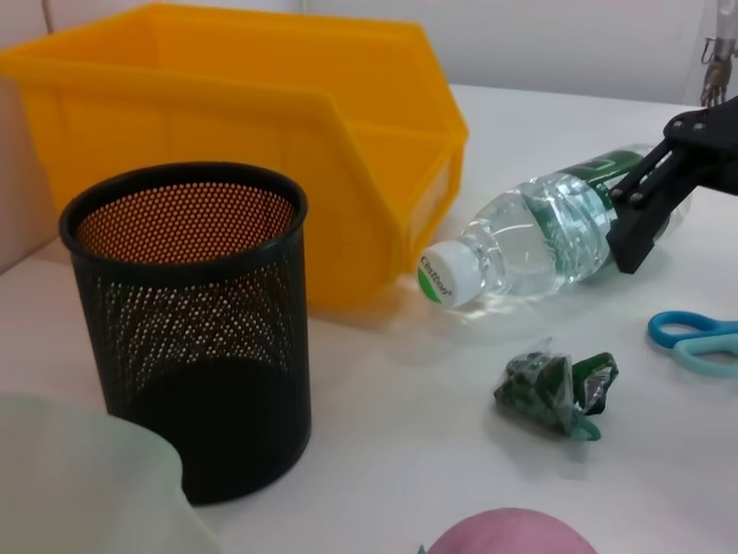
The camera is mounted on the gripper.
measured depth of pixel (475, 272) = 13.4 inches
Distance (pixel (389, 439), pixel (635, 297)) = 7.0 inches
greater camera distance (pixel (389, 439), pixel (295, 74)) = pixel (295, 74)
